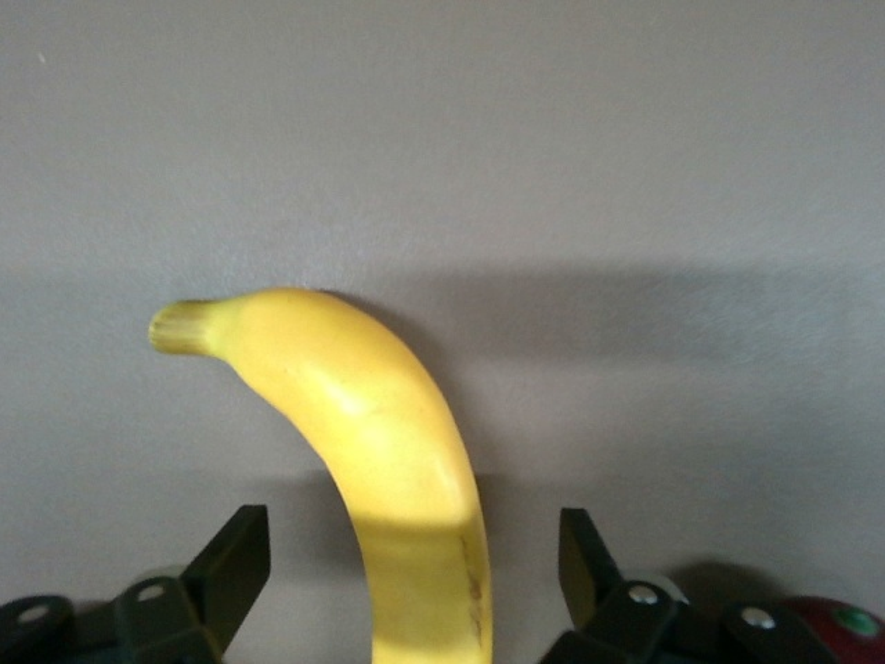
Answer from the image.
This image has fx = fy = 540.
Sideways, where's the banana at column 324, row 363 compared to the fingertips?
Should be 2.3 centimetres left.
